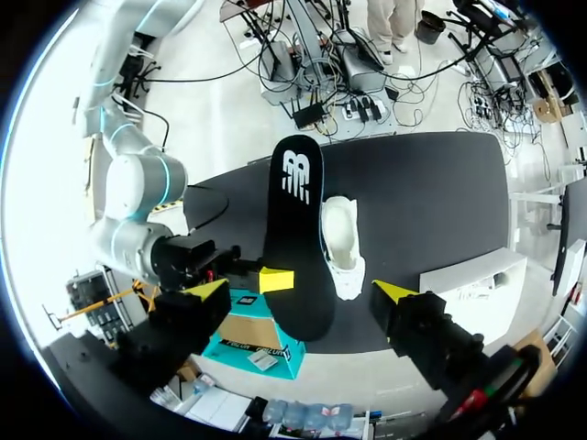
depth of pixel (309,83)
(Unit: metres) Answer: The depth of pixel (309,83) is 1.042 m.
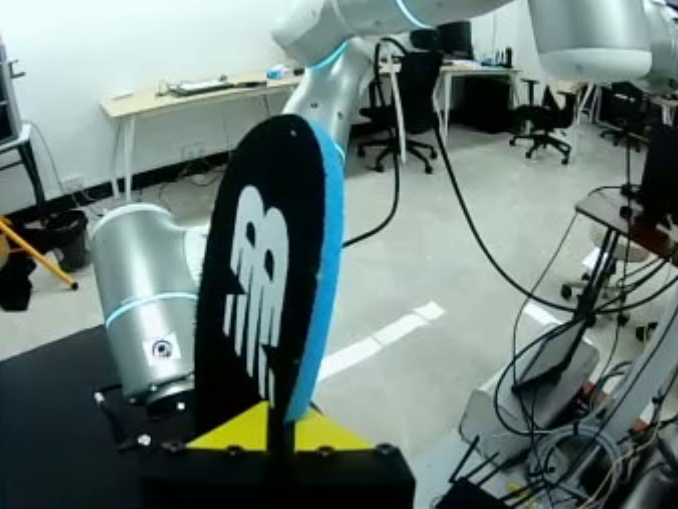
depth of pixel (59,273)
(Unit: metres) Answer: The depth of pixel (59,273) is 1.876 m.
